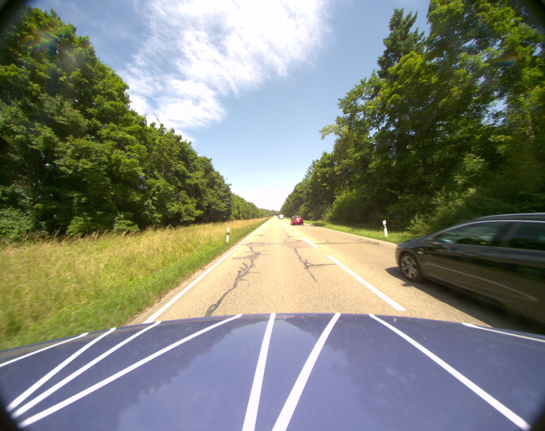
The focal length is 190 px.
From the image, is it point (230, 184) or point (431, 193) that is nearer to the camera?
point (431, 193)

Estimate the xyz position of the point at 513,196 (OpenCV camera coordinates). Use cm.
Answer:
(1253, -112, 1001)

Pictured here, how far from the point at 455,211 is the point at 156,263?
1737cm

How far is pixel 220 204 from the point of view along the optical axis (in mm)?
41339

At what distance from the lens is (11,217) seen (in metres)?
14.8

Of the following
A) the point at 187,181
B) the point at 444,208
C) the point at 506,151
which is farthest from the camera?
the point at 187,181

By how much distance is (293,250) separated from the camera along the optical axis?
9.69 metres

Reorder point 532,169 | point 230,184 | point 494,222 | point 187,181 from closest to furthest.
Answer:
point 532,169 < point 494,222 < point 187,181 < point 230,184

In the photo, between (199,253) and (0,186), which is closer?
(199,253)

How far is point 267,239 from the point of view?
13.5 meters

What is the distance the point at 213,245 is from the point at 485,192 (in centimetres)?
1659

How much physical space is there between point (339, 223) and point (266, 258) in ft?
83.8

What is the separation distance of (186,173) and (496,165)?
117ft

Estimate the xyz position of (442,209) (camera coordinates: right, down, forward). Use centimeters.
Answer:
(1084, -52, 1230)

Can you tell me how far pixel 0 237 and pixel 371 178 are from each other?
30361 mm

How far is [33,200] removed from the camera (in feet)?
49.9

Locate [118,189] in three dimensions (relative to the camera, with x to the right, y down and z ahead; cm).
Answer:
(-1259, -232, 1555)

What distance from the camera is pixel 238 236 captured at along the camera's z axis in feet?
51.1

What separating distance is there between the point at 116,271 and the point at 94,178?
42.3ft

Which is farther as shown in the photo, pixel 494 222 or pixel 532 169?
pixel 494 222

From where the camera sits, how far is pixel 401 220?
15231 millimetres

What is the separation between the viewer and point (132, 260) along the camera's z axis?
5.23 meters

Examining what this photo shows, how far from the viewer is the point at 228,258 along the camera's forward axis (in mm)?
7863
